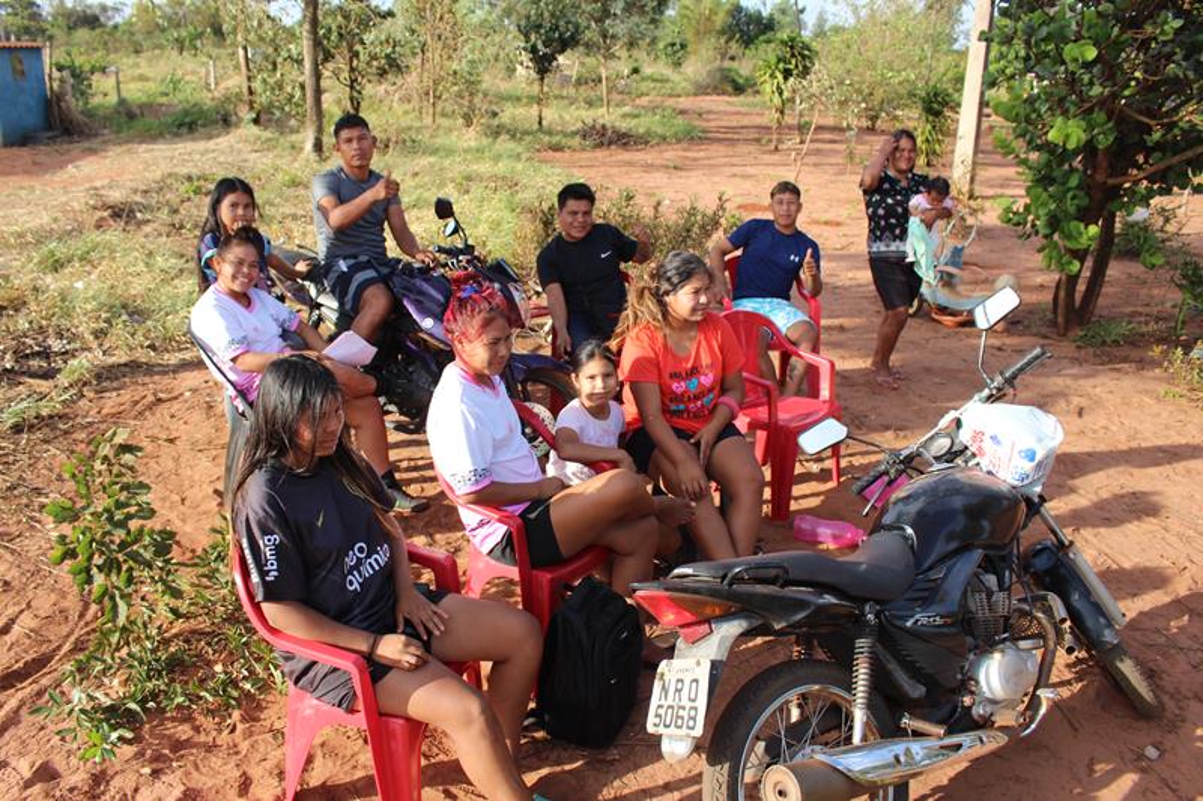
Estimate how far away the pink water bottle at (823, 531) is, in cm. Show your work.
Edge pixels: (792, 526), (862, 540)
Actual span: about 33.6 cm
Span in pixels = sqrt((862 - 792)^2 + (540 - 526)^2) = 71 px
Focal length: about 920 px
Depth = focal length * actual span / span in pixels = 920 * 33.6 / 71 = 435.4 cm
